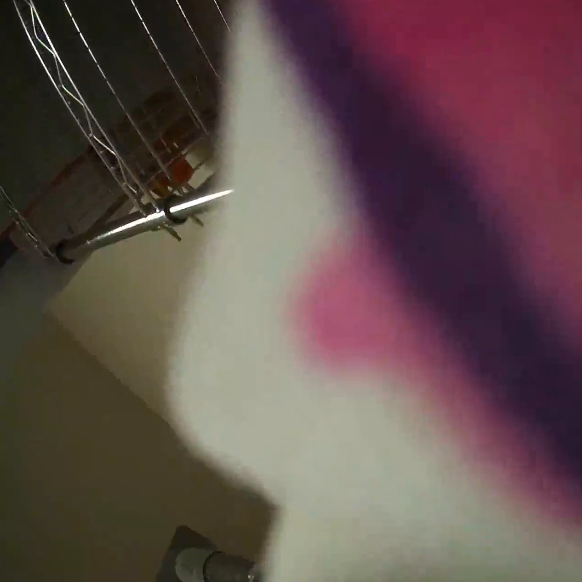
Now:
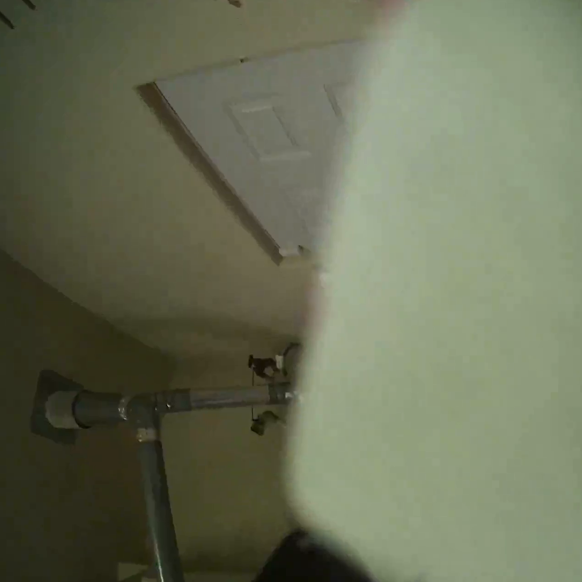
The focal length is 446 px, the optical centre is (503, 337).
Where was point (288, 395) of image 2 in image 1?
hidden
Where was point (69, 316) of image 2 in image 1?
[213, 478]
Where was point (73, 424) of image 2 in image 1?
out of view
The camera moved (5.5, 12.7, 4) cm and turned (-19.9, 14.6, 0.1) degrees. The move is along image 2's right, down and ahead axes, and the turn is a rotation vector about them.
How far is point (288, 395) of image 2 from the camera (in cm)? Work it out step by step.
In image 1: hidden, so can't triangulate
Estimated depth ≈ 199.4 cm
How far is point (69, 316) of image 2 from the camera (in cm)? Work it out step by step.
In image 1: (213, 478)
Lens distortion: too large to triangulate
Estimated depth ≈ 174.5 cm
